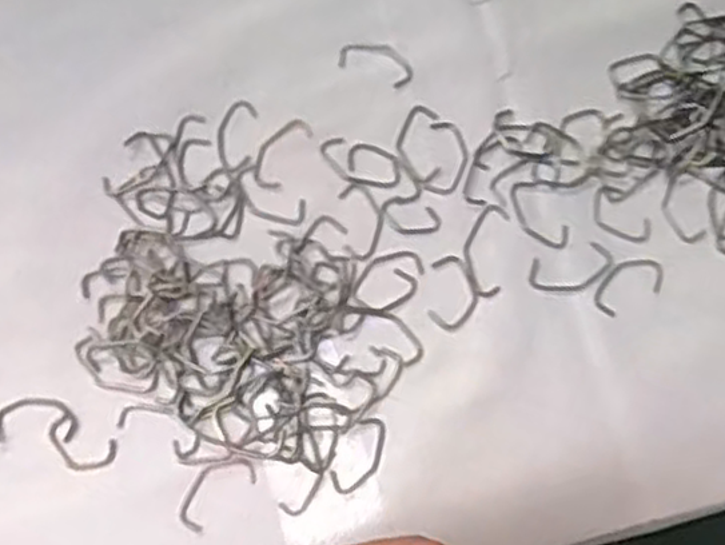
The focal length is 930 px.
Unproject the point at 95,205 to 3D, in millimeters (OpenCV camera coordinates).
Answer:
(-127, -32, 442)

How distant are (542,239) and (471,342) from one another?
0.061 m

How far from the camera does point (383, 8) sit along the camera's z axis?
1.536ft

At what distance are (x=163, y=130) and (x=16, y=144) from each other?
72 millimetres

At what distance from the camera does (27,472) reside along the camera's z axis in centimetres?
41.9

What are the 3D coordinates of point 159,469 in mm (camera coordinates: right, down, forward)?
(-91, 89, 419)

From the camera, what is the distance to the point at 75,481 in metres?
0.417

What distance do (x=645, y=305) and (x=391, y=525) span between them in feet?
0.516

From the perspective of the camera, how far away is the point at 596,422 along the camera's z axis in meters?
0.426

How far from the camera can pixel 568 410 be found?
1.405ft

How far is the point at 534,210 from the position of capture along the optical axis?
1.471 feet

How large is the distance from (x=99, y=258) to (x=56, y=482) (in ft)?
0.341

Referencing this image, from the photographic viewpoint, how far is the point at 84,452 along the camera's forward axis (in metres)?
0.420

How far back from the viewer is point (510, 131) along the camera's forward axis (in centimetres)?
45.4

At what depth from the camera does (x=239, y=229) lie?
443 mm

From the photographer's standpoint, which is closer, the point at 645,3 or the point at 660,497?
the point at 660,497

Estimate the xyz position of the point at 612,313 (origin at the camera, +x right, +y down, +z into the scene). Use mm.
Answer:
(117, 19, 437)

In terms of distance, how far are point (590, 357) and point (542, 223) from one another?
0.221 ft

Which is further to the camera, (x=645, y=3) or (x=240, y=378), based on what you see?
(x=645, y=3)

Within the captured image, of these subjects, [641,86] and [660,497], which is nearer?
[660,497]

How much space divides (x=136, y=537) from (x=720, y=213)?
0.312 meters
